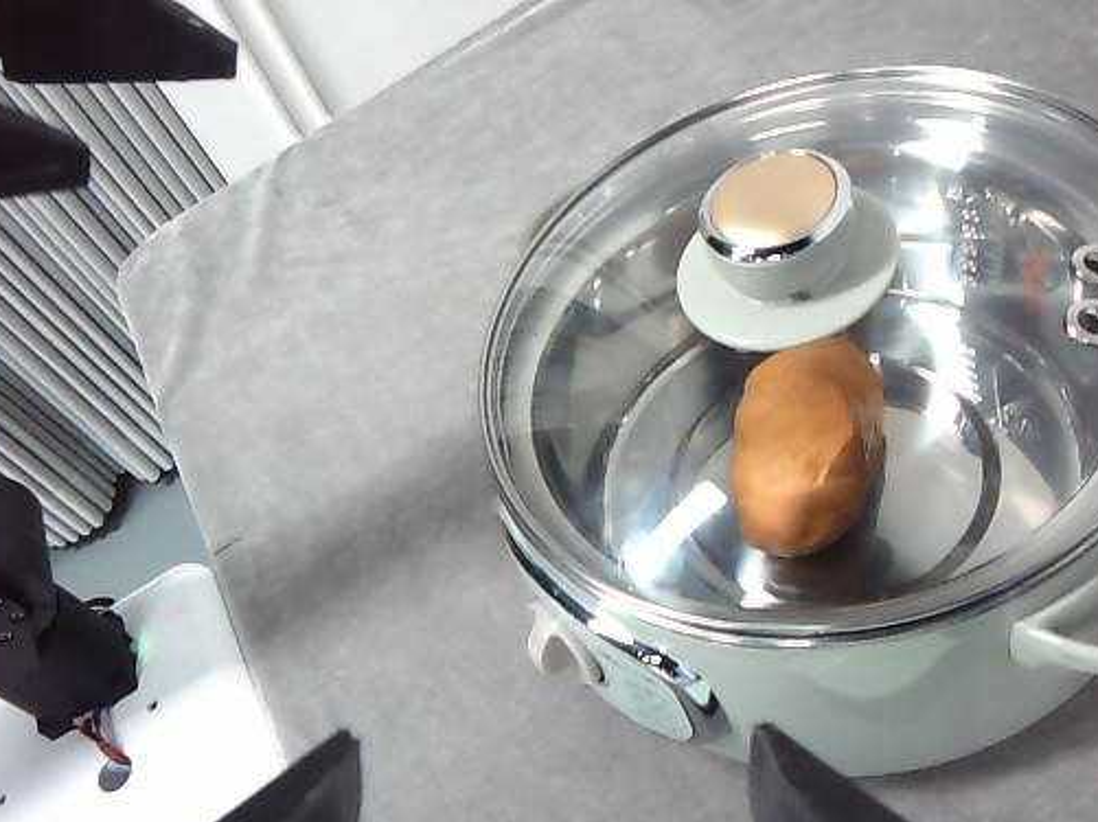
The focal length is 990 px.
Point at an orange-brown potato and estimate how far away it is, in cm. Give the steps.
Location: (807, 443)
Edges: (735, 446), (882, 446)
Size in the image = 882 − 735 = 147 px
True size ≈ 5.6 cm
Distance = focal length × true size ÷ size in the image = 990 × 5.6 ÷ 147 = 37.7 cm
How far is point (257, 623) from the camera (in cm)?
53.1
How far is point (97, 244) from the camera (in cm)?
147.3
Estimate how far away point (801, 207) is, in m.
0.30
